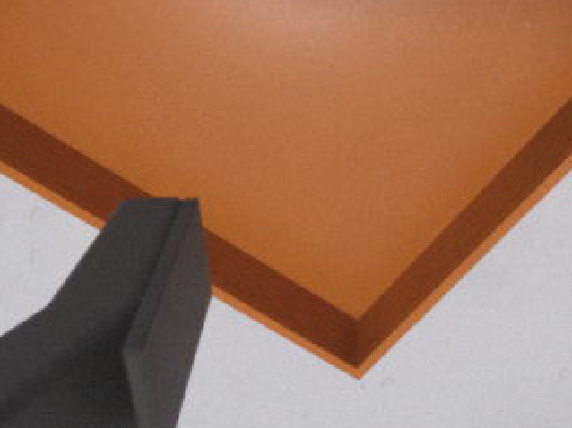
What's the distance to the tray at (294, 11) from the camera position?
Roughly 22.4 cm.

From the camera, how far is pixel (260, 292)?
Roughly 26.3 cm.

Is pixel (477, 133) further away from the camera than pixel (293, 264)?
No.

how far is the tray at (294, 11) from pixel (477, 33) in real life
Roughly 6.1 cm.

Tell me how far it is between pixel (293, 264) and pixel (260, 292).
Roughly 2.0 cm.

